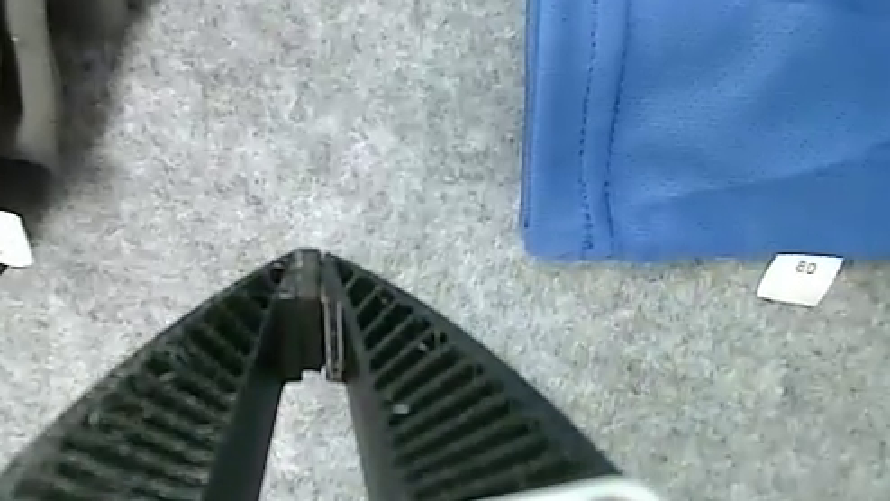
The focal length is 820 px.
**To grasp the small white tag seen at (797, 280), what opening width is needed in metres? Return JSON.**
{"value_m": 0.011}

**how long is the small white tag seen at (797, 280)
Measure in metres. Return JSON.**
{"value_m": 0.016}

**distance from the cloth seen at (741, 15) to the small white tag seen at (797, 280) in metres? Return JSON.**
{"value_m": 0.063}

**Give me the depth of the small white tag seen at (797, 280). Measure in metres. Return JSON.**
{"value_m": 0.187}

